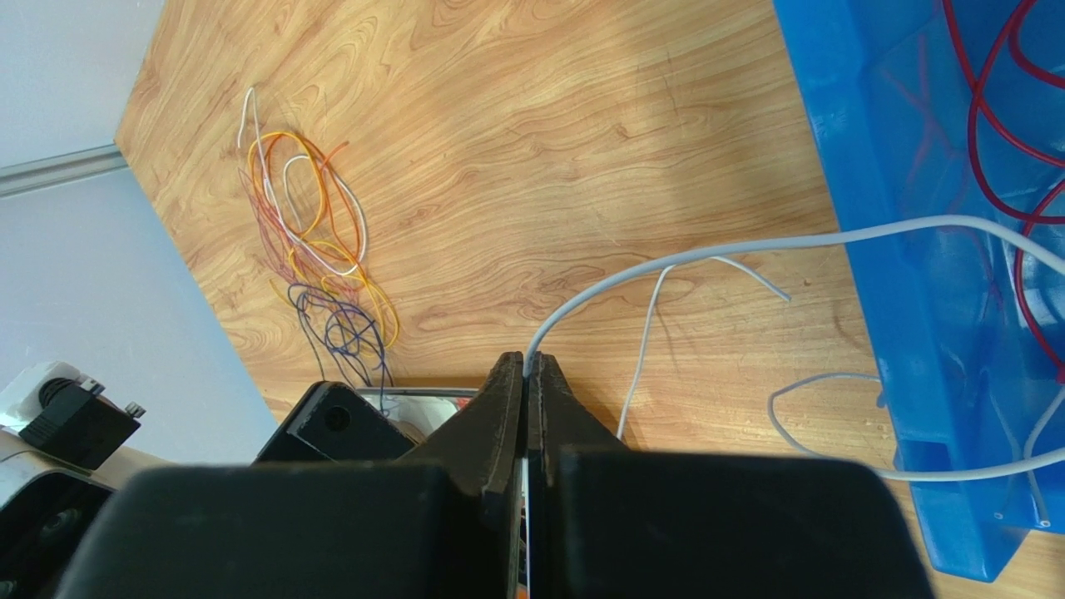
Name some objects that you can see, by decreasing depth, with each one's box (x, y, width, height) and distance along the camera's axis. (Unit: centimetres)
- dark blue wire: [288, 283, 106, 118], 53.9 cm
- red cable: [943, 0, 122, 225], 16.2 cm

